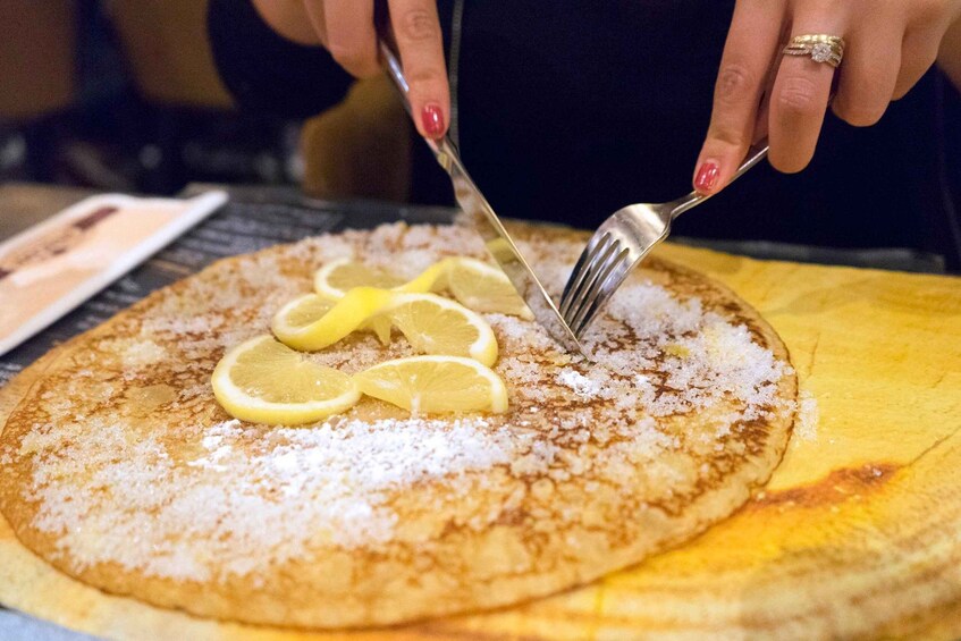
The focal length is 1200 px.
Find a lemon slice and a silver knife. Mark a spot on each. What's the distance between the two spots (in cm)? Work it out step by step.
Lemon slice: pixel (396, 310), depth ≈ 49.2 cm
Silver knife: pixel (489, 224), depth ≈ 50.2 cm
Offset across the image ≈ 5.3 cm
Depth offset = 50.2 − 49.2 = 1.0 cm
Straight-line distance = √(offset across the image² + depth offset²) = √(5.3² + 1.0²) = 5.4 cm
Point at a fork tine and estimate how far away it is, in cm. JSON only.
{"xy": [596, 289], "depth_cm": 47.5}
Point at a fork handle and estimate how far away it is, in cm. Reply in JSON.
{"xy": [741, 170], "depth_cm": 46.0}
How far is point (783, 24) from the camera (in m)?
0.45
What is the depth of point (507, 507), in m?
0.40
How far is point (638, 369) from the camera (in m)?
0.47
